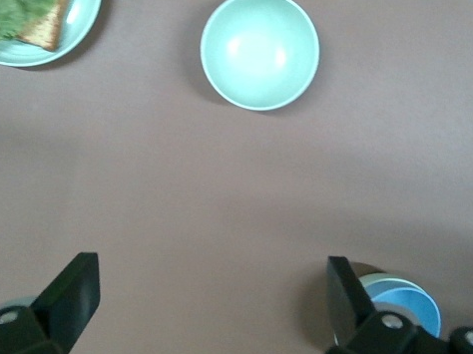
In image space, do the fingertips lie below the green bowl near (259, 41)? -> Yes.
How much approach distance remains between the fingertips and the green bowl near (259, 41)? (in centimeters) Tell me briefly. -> 33.4 cm or so.
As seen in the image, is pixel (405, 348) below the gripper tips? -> Yes.
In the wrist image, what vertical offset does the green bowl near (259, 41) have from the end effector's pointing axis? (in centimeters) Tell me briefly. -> It's 14.6 cm up.
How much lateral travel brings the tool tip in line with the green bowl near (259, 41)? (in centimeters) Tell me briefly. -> For the green bowl near (259, 41): 3.8 cm to the right.
